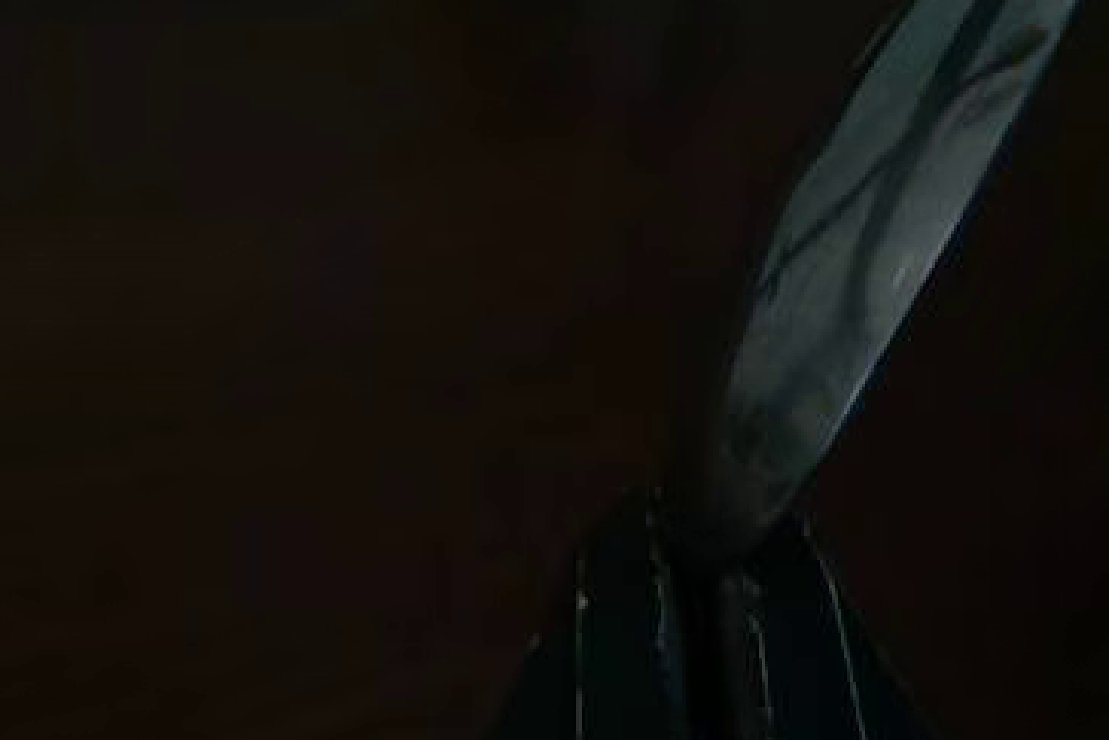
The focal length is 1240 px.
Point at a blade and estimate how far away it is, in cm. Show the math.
Location: (909, 153)
Opposite edges: (839, 120), (974, 196)
Size in pixels = √((974 − 839)² + (196 − 120)²) = 155 px
Actual size ≈ 1.0 cm
Depth = focal length × actual size ÷ size in pixels = 1240 × 1.0 ÷ 155 = 8.0 cm
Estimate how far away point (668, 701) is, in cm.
7.6
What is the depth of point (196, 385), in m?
0.262
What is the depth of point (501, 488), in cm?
25.6
